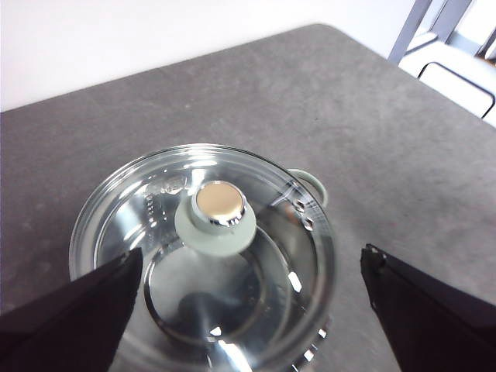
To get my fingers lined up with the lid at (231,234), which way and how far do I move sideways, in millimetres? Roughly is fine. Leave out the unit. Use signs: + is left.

19

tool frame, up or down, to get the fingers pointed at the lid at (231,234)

down

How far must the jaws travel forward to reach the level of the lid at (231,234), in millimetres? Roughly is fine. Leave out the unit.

152

